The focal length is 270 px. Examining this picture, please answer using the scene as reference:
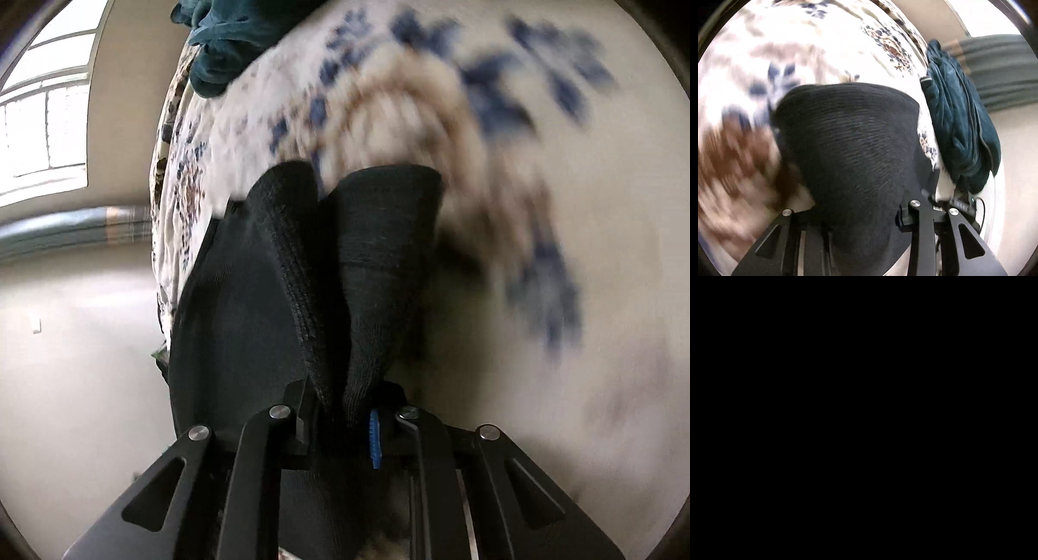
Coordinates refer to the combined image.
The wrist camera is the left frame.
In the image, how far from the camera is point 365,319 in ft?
0.29

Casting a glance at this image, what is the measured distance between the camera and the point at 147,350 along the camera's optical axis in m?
1.43

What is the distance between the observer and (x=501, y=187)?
84mm

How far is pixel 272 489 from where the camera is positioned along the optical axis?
0.162 feet

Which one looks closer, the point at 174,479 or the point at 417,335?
the point at 174,479

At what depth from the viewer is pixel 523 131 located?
0.07 meters

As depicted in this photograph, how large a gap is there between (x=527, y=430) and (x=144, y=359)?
198.8 cm

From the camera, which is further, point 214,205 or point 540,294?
point 214,205

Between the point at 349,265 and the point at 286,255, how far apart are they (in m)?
0.02

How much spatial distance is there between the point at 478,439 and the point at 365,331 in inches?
2.09

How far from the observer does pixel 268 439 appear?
0.07 m

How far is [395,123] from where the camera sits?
0.361ft

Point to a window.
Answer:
[43,107]

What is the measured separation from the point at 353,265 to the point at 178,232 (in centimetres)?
49.3

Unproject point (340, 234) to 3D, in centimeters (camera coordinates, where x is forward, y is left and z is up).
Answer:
(10.0, 0.1, 2.2)

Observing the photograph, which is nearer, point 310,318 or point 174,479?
point 174,479

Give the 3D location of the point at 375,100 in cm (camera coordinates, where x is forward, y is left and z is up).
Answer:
(11.4, -1.8, 10.4)

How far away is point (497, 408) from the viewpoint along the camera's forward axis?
3.74 inches
